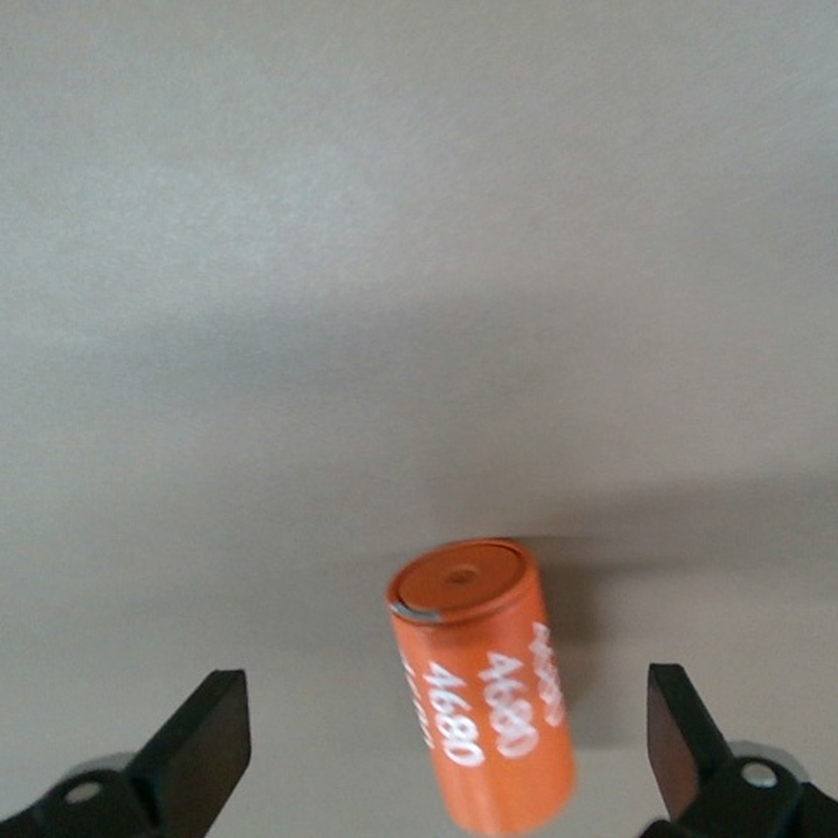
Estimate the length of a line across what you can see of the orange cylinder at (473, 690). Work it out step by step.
True span ≈ 4.3 cm
Edges: (415, 702), (557, 673)
Apparent span = √((557 − 415)² + (702 − 673)²) = 145 px
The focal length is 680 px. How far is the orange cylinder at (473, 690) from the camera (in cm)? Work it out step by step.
Distance = focal length × true span / apparent span = 680 × 4.3 / 145 = 20.2 cm
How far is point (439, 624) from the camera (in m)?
0.187
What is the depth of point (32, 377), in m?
0.235
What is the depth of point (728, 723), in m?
0.224
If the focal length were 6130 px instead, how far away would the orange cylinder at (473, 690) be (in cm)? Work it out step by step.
Distance = focal length × true span / apparent span = 6130 × 4.3 / 145 = 181.8 cm
